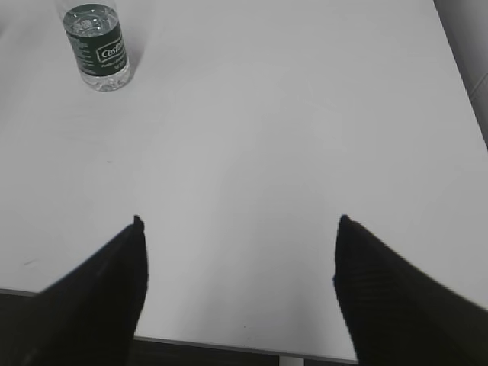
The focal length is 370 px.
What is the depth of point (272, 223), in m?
0.371
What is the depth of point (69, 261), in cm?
33.4
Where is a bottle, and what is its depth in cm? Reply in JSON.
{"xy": [92, 26], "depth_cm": 39.0}
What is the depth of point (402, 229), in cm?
37.9
